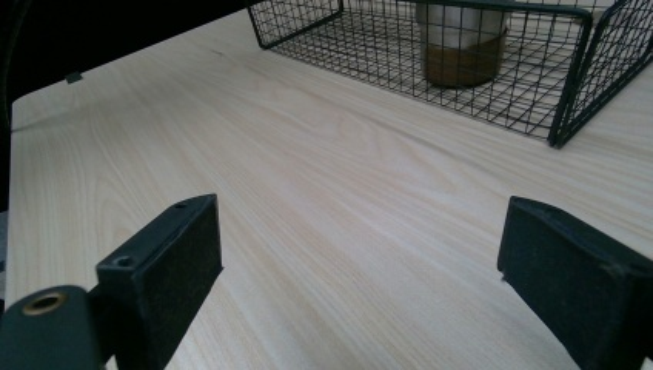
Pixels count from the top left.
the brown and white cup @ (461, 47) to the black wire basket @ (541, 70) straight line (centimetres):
7
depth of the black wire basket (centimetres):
19
